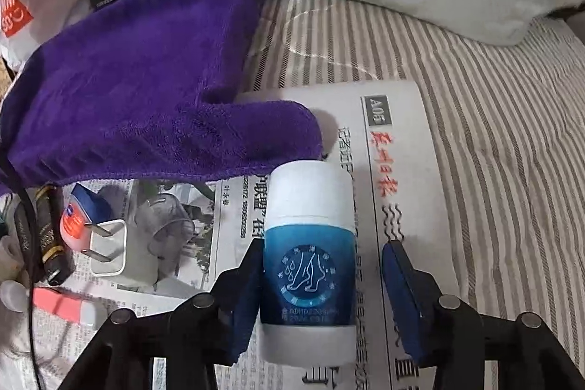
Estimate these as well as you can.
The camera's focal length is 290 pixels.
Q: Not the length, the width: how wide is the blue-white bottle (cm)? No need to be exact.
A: Around 3cm.
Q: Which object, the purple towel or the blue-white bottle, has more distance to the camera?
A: The purple towel.
